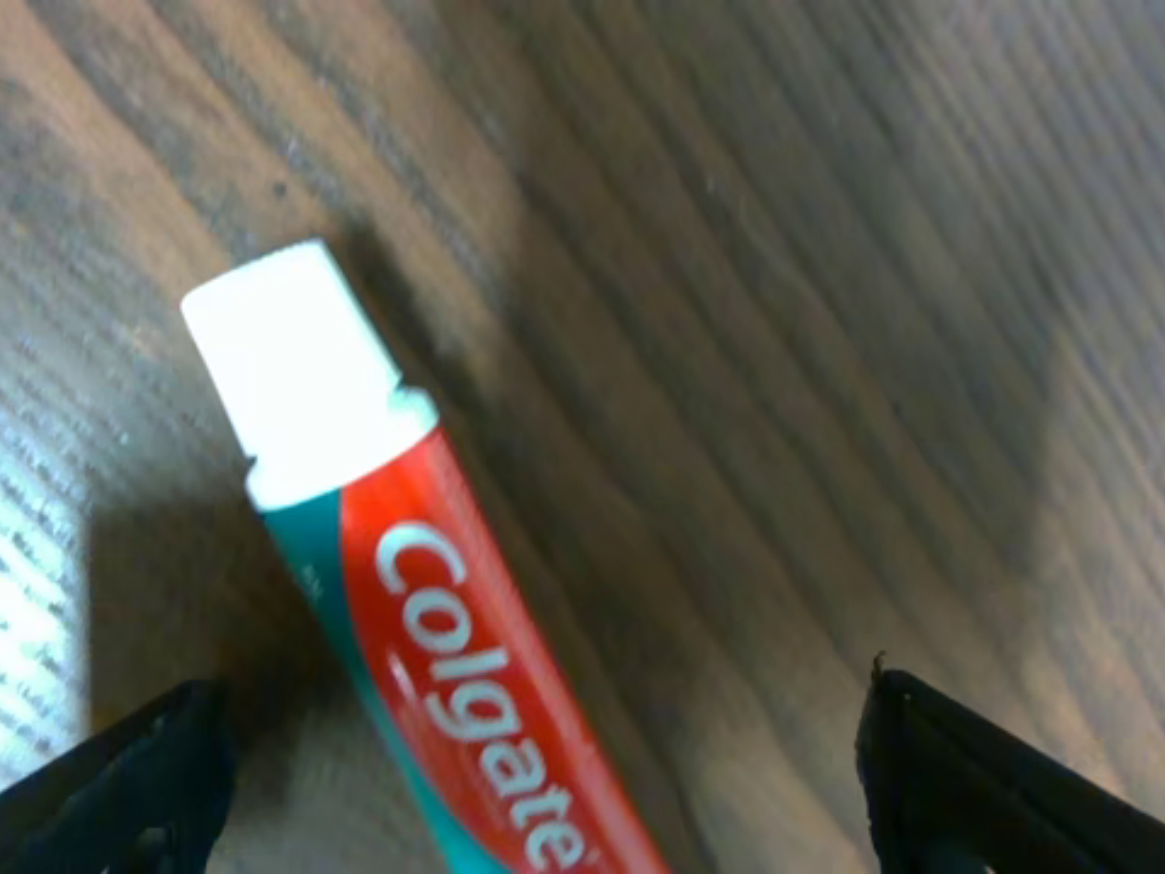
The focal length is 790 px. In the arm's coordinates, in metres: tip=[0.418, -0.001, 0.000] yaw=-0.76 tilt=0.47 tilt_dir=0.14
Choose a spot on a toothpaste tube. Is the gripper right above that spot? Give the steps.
Toothpaste tube: pixel (357, 489)
Going straight down, the gripper lands at: (519, 717)
Gap right in the picture ≈ -0.019 m
Gap up in the picture ≈ 0.030 m
Picture right, in the arm's axes = (cos(yaw), sin(yaw)) = (cos(-0.76), sin(-0.76)) = (0.725, -0.689)
Picture up, in the arm's axes = (-sin(yaw), cos(yaw)) = (0.689, 0.725)
Move = gap right × picture right + gap up × picture up = -0.019 × (0.725, -0.689) + 0.030 × (0.689, 0.725) = (0.007, 0.035) m
New position = tip + move = (0.418, -0.001) + (0.007, 0.035) = (0.425, 0.034) m
Distance to move = √(0.007² + 0.035²) = 0.036 m
Lined up (within 0.02 m)? 0.036 ≥ 0.02, so no
